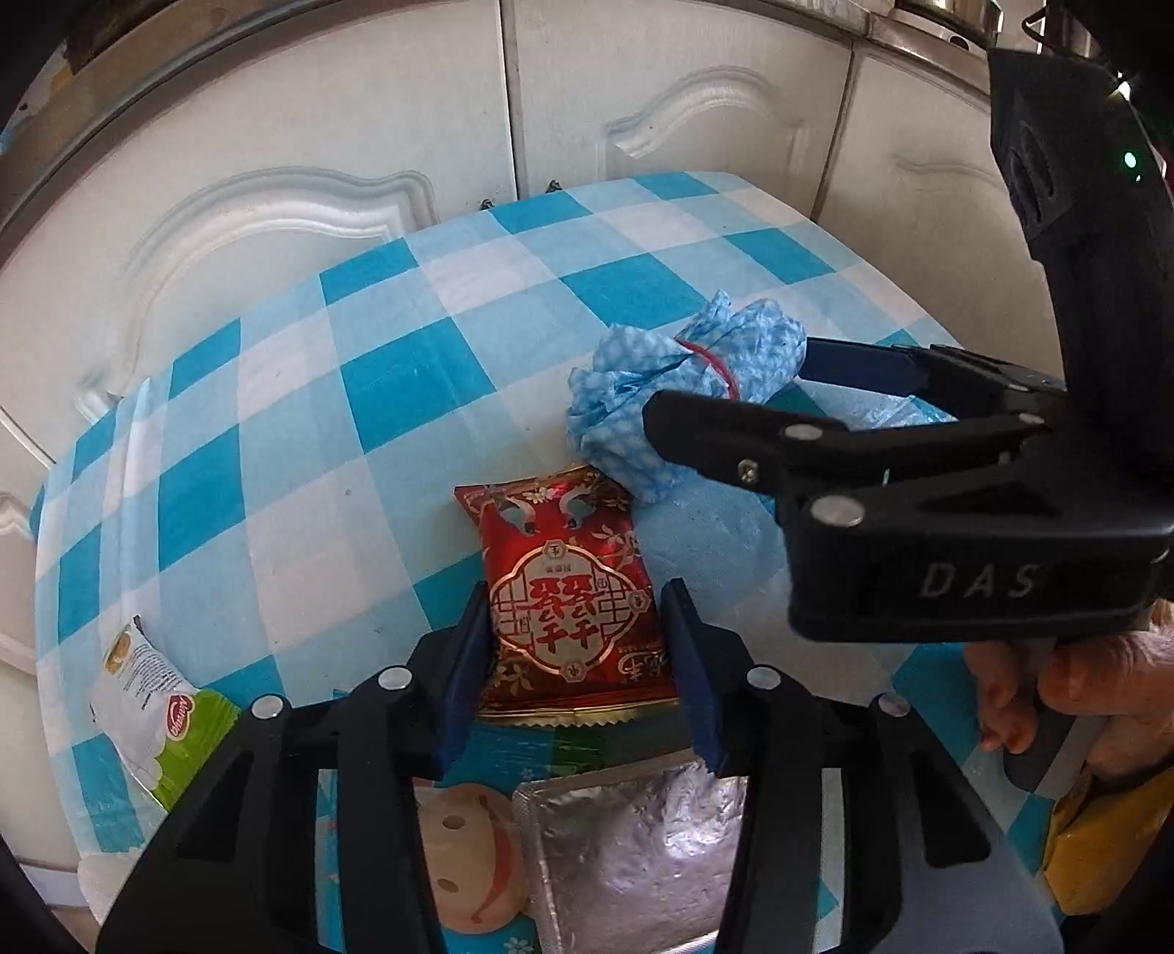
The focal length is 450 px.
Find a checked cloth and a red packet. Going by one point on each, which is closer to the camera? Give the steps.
Checked cloth: at (412, 382), depth ≈ 17.4 cm
Red packet: at (569, 587), depth ≈ 11.2 cm
Comparison: 11.2 < 17.4
Closer: red packet
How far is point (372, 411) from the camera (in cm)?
16.6
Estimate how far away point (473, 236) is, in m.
0.235
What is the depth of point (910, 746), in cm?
5.0
